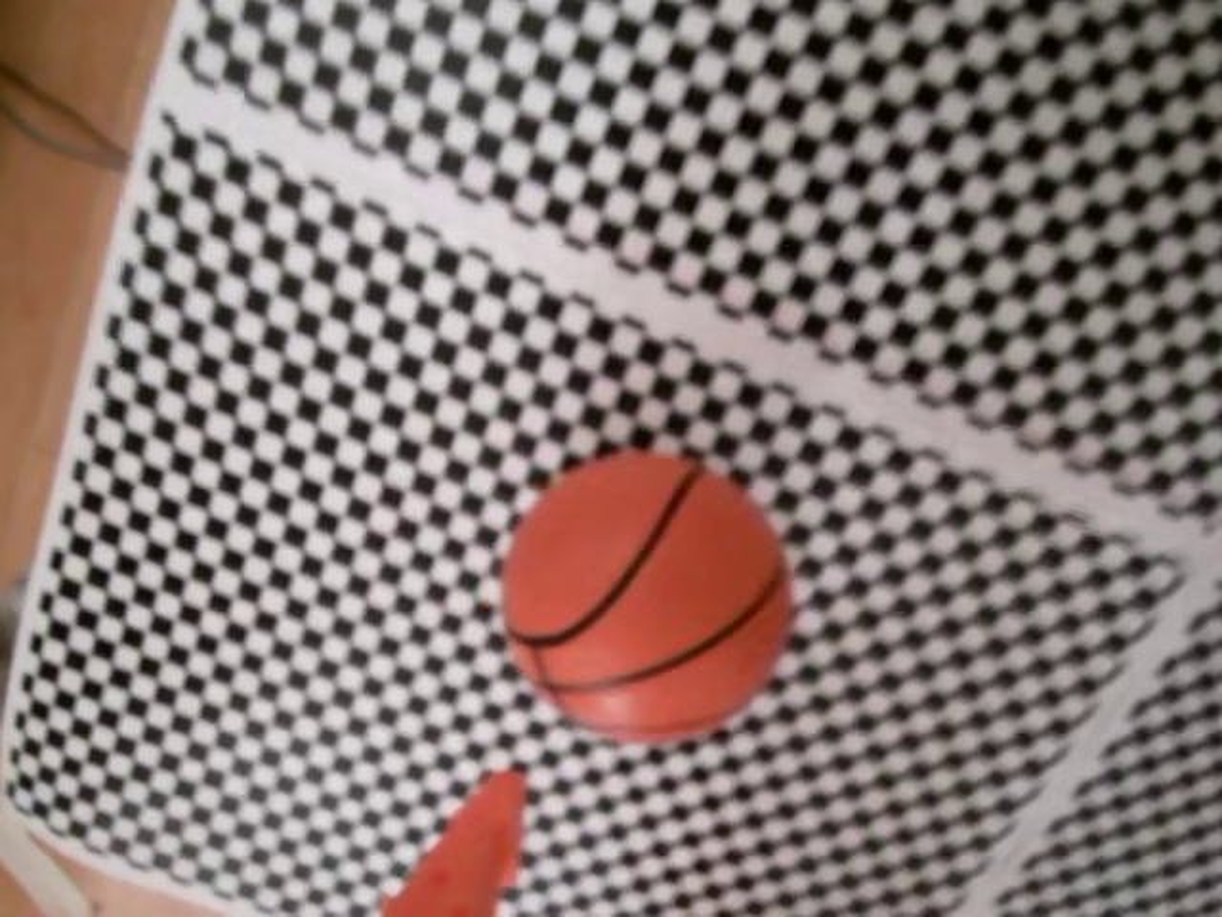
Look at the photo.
1. Is the basketball's width under 0.03 m? Write 1 for yes and 0 for no.
0
2. What's the camera depth reading for the basketball, in metres? Use a full sentence.
Measured from the camera, the basketball is 0.114 m away.
